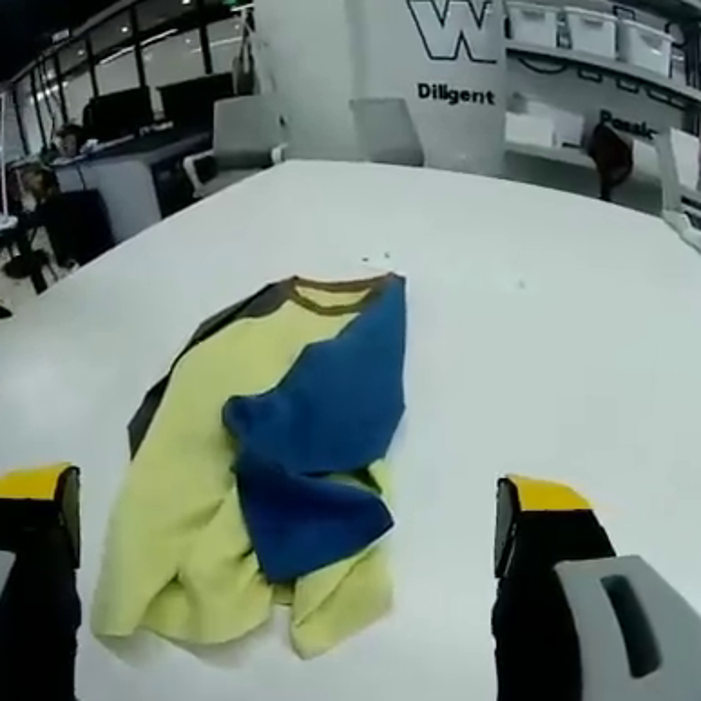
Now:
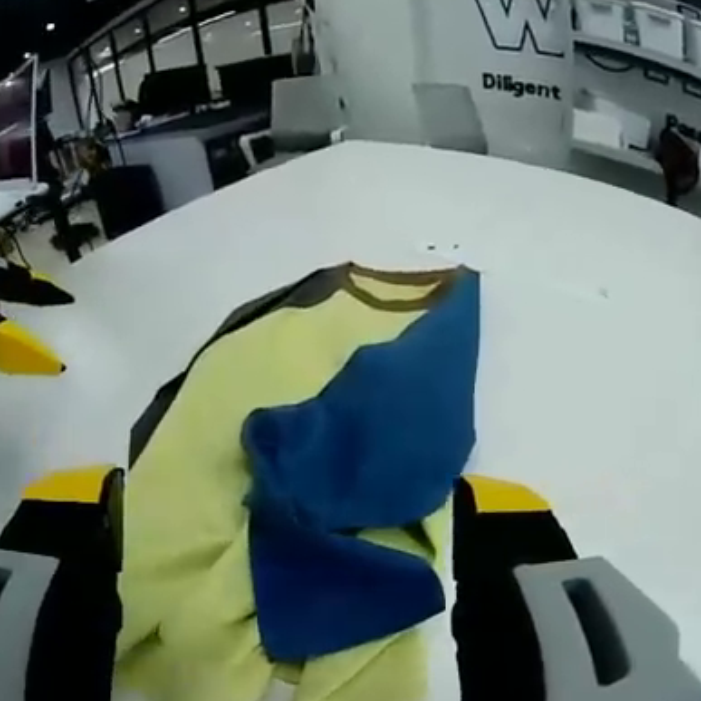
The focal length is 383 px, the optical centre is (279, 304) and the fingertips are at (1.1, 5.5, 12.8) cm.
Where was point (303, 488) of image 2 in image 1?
[274, 447]
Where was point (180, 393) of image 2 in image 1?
[166, 394]
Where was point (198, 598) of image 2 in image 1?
[205, 544]
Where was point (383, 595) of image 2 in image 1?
[347, 521]
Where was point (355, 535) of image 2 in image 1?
[321, 477]
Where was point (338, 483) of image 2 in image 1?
[301, 442]
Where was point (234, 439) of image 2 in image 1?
[216, 423]
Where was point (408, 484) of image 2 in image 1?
[353, 441]
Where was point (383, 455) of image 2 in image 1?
[333, 421]
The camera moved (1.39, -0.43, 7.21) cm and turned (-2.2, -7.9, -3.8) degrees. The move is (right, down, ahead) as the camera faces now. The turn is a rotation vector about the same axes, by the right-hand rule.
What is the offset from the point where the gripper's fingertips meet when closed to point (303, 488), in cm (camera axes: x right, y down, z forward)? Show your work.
Match in image 1: (274, 447)
Lens distortion: too large to triangulate
Estimated depth ~ 18.7 cm
Right of the camera ~ 1.3 cm
Down from the camera ~ 9.8 cm
Offset = (right, down, depth) - fingertips = (1.3, 9.8, 18.7) - (1.1, 5.5, 12.8) = (0.2, 4.3, 5.9) cm
Between the fingers? no
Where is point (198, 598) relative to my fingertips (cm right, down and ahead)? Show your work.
Match in image 1: (205, 544)
Lens distortion: too large to triangulate
Estimated depth ~ 14.7 cm
Right of the camera ~ -4.0 cm
Down from the camera ~ 14.8 cm
Offset = (right, down, depth) - fingertips = (-4.0, 14.8, 14.7) - (1.1, 5.5, 12.8) = (-5.1, 9.3, 1.9) cm
Between the fingers? no
